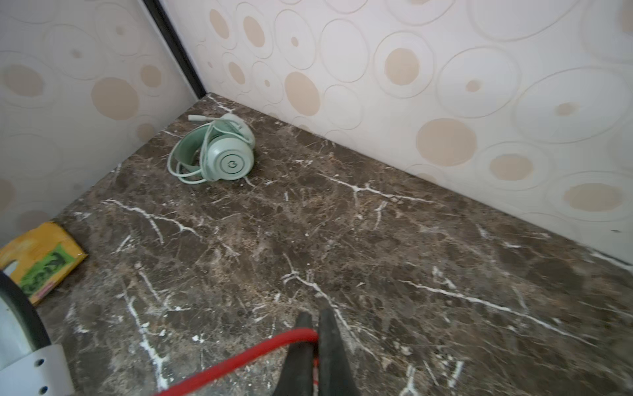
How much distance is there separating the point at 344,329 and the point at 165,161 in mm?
593

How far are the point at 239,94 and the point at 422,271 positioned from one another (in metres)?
0.67

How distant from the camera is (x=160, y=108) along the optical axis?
0.71m

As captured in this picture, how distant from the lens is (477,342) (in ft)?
1.11

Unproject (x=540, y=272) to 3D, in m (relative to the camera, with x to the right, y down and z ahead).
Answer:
(0.388, 0.125, 0.382)

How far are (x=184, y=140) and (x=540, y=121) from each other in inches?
27.81

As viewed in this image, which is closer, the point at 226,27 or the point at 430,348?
the point at 430,348

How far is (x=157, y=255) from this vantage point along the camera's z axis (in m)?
0.46

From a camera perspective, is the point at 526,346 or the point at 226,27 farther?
the point at 226,27

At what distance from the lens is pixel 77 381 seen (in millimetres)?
361

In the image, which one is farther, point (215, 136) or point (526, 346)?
point (215, 136)

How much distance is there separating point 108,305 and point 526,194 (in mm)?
799

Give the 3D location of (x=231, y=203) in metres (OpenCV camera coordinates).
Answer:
(-0.196, 0.018, 0.513)

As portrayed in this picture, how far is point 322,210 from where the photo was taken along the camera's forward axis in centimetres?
48.2

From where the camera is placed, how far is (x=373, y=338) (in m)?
0.35

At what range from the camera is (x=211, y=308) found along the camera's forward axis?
0.40 meters

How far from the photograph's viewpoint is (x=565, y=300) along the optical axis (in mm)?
358

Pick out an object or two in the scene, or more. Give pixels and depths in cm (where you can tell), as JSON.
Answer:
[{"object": "mint green headphones", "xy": [219, 153], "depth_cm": 47.4}, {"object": "red cord", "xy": [239, 356]}, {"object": "yellow chips bag", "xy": [37, 260]}]
